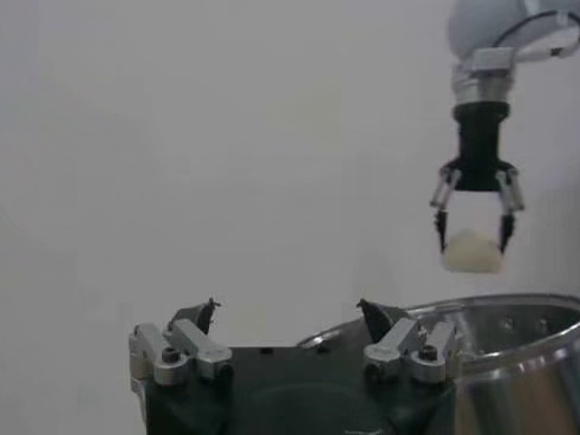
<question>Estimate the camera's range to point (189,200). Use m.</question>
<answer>0.68 meters</answer>
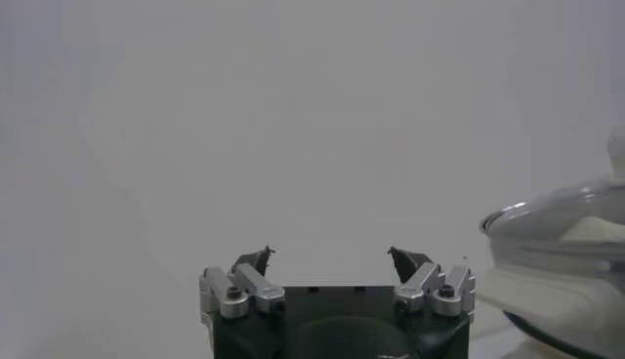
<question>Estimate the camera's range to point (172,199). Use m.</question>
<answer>0.52 meters</answer>
